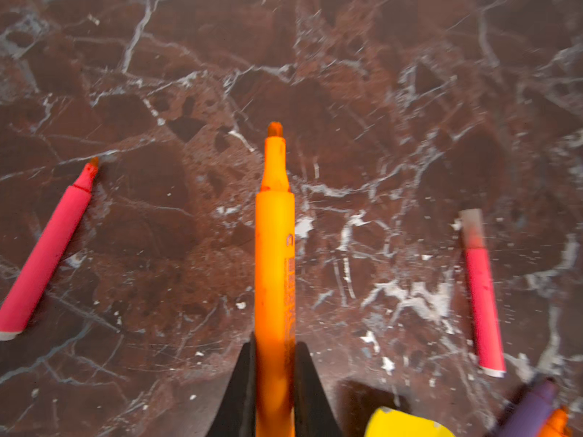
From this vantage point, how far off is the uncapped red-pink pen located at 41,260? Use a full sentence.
The depth of the uncapped red-pink pen located at 41,260 is 0.153 m.
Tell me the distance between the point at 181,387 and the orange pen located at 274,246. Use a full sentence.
Going straight from the point at 181,387 to the orange pen located at 274,246 covers 0.148 m.
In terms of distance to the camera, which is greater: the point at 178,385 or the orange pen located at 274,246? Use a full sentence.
Looking at the point at 178,385 and the orange pen located at 274,246, the one further back is the point at 178,385.
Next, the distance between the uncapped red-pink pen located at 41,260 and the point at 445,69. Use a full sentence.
The uncapped red-pink pen located at 41,260 and the point at 445,69 are 0.419 m apart.
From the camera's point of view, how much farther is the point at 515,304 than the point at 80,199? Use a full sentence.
The difference in camera distance, the point at 515,304 minus the point at 80,199, is 0.079 m.
